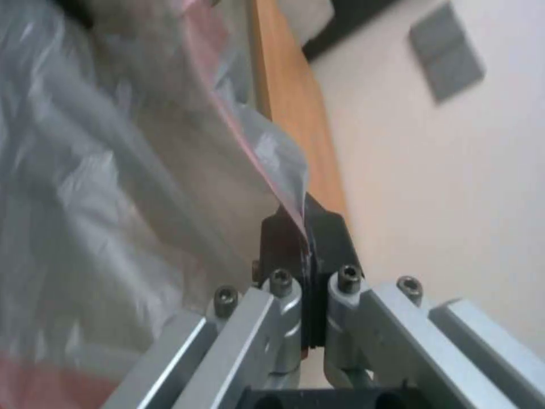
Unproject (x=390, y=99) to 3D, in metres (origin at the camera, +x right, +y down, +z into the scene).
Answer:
(0.276, -0.187, 0.644)

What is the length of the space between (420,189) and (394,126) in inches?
5.07

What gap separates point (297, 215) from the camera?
12.0cm

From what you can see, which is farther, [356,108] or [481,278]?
[356,108]

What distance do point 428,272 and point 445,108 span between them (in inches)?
10.50

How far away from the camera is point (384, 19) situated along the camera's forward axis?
705mm

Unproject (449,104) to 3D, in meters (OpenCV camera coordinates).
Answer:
(0.373, -0.158, 0.574)

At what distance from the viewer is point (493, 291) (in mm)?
454

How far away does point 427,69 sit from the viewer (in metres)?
0.615

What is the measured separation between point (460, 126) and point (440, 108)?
0.165 ft

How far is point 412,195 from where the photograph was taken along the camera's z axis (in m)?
0.570

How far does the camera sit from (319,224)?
0.123 metres

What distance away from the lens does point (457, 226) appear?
1.672 ft

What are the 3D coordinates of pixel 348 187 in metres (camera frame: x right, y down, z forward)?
(0.178, -0.031, 0.646)

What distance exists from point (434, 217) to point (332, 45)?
1.484 ft

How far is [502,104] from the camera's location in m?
0.523

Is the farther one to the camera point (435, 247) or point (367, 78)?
point (367, 78)

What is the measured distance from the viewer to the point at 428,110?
59.3cm

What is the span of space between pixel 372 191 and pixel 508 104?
27.5 centimetres

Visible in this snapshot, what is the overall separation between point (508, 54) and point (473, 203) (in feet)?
0.803
